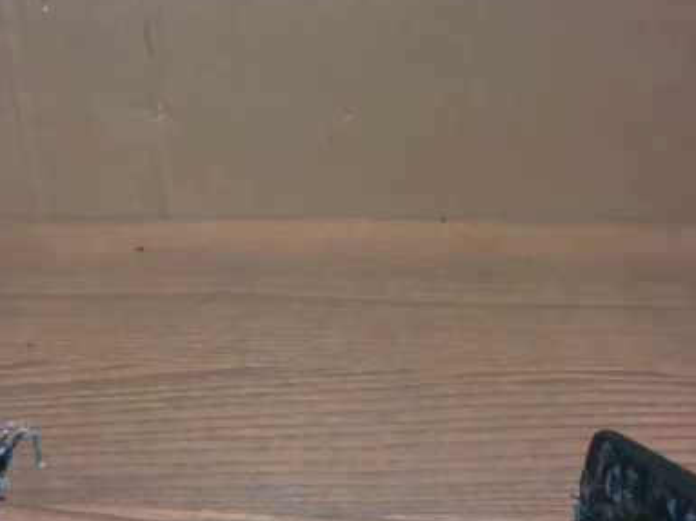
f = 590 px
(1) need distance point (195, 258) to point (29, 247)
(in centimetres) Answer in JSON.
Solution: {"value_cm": 17.6}
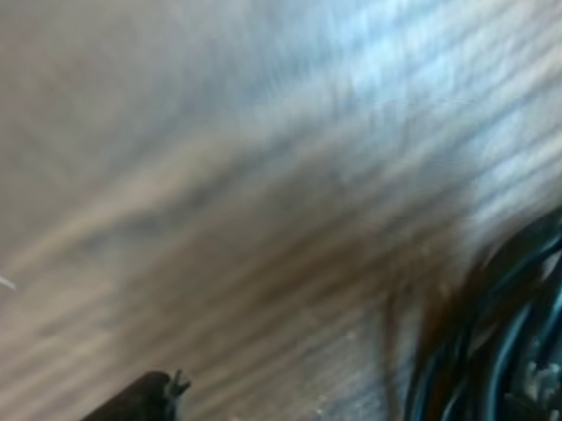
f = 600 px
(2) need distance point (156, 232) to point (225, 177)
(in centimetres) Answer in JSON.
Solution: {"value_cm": 2.1}
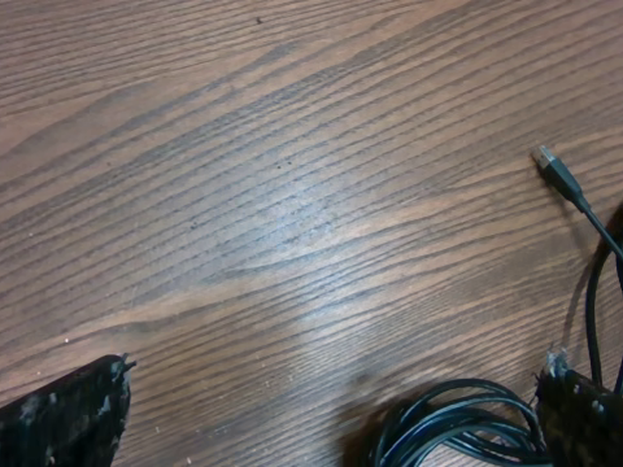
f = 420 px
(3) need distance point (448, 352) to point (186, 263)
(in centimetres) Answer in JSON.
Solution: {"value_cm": 15.8}
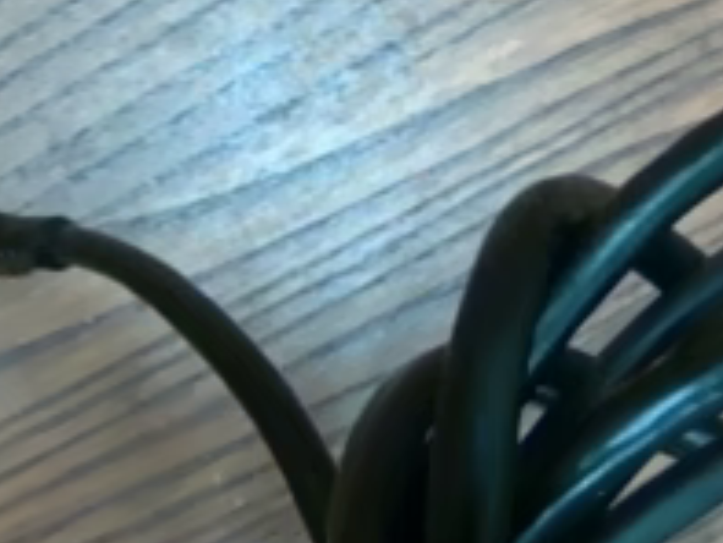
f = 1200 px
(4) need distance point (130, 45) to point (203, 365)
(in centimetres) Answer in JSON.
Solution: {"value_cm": 5.9}
